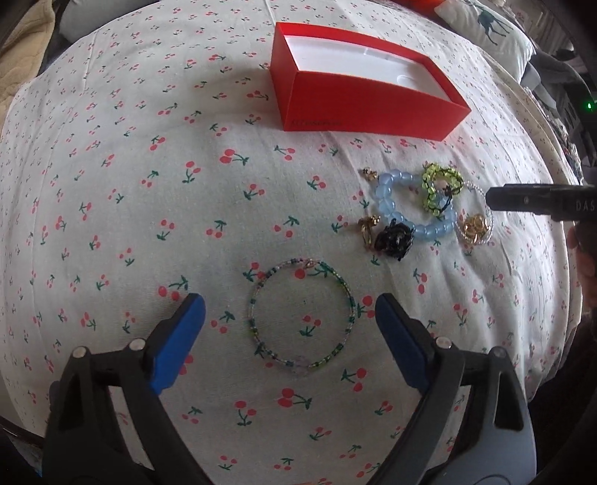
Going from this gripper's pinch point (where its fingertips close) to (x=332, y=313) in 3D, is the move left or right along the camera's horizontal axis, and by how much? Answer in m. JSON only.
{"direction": "right", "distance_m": 0.025}

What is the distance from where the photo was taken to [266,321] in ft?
0.383

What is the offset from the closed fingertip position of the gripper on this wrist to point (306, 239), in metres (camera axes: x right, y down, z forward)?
(0.011, -0.032, 0.003)

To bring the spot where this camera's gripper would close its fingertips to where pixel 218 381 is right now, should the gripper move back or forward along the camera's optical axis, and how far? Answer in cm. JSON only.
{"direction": "back", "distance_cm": 2.9}

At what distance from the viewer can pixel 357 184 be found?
15.1cm

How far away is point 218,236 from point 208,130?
0.081m

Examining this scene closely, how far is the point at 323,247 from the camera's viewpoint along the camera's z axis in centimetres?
13.3

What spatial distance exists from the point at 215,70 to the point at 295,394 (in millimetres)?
270

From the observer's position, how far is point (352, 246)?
13.6cm

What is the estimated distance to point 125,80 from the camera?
16.5 cm

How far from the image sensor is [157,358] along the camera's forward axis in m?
0.061

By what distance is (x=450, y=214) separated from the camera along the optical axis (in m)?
0.157

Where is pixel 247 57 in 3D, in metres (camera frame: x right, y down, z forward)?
(-0.043, -0.187, 0.185)

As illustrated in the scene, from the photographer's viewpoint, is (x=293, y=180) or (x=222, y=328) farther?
(x=293, y=180)

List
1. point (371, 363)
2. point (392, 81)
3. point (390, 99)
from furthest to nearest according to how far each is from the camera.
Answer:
point (392, 81) > point (390, 99) > point (371, 363)

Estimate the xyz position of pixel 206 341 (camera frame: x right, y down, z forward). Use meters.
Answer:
(-0.045, 0.057, 0.109)

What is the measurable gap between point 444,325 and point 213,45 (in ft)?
1.147

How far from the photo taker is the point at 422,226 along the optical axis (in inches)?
5.85

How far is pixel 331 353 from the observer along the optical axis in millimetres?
113

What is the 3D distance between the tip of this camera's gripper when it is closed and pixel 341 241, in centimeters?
4.5

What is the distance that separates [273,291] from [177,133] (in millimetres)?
131

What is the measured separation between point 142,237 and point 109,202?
44mm

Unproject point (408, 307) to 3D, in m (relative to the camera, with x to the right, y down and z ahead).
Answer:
(0.075, 0.045, 0.125)

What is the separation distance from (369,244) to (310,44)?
17.8cm

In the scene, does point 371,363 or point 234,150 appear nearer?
point 371,363

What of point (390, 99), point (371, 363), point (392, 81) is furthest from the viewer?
point (392, 81)

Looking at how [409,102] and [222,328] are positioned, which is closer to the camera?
[222,328]
